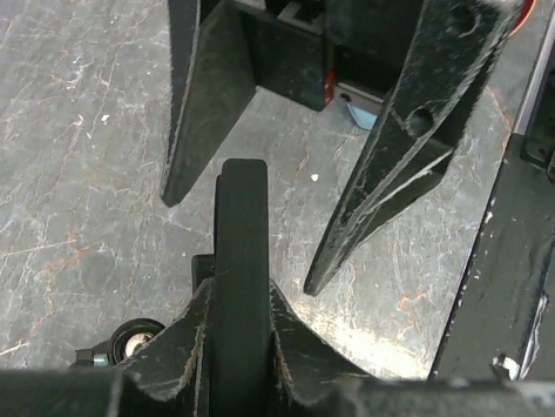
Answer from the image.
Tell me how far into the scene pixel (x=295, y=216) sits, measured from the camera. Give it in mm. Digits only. 404
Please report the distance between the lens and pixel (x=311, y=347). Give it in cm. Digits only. 9.0
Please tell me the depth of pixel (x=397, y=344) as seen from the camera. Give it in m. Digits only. 0.368
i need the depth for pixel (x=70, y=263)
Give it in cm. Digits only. 36.7
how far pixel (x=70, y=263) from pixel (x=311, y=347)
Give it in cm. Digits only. 32.9
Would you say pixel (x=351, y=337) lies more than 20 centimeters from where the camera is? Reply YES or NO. YES
